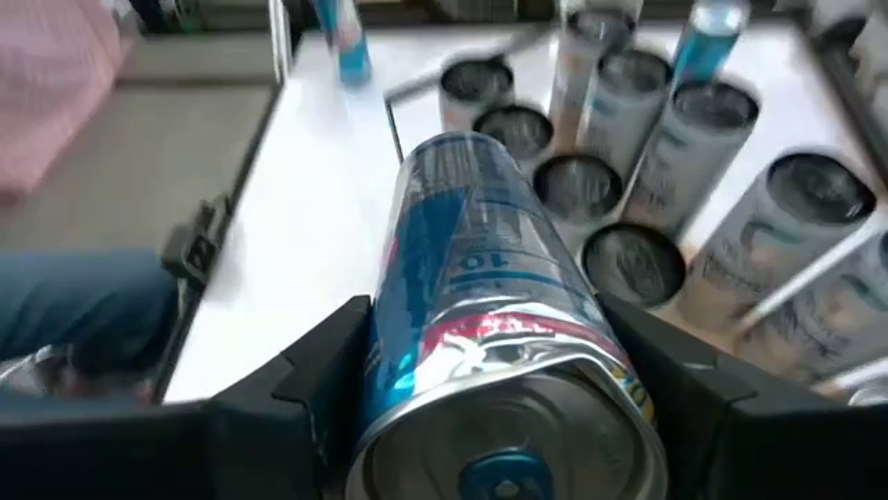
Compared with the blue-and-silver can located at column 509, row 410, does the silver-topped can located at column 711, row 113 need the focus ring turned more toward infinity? Yes.
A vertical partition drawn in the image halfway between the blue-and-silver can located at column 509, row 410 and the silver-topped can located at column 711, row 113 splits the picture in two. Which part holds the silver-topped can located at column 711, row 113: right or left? Right.
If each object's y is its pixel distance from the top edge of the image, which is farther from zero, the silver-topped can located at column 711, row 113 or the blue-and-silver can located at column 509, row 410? The blue-and-silver can.
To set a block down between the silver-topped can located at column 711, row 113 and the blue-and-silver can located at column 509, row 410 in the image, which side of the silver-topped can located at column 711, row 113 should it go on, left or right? Left.
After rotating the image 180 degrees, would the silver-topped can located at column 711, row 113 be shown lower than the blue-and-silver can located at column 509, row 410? Yes.
